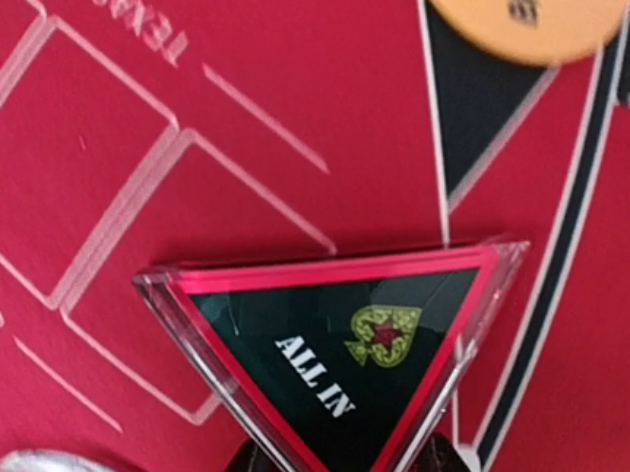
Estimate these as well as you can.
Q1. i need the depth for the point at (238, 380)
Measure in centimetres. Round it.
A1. 9

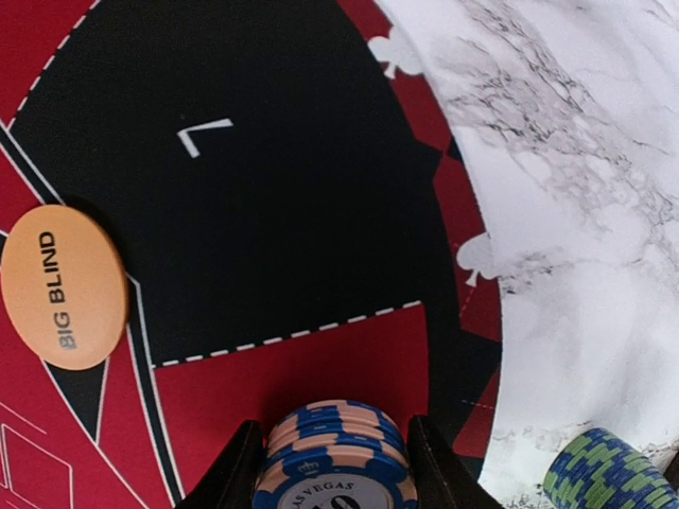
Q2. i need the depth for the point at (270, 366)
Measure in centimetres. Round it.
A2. 10

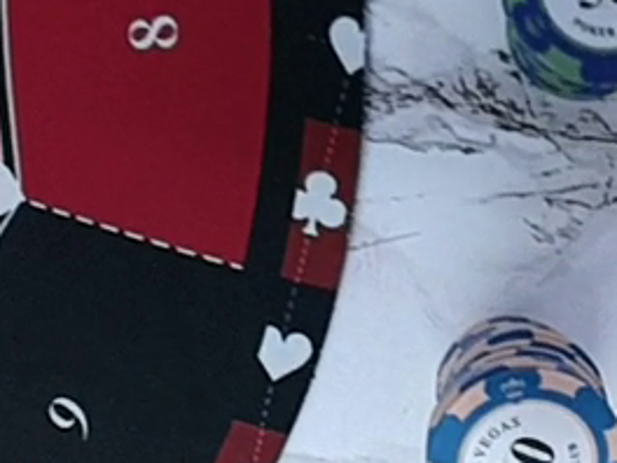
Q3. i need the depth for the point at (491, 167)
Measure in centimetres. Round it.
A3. 21

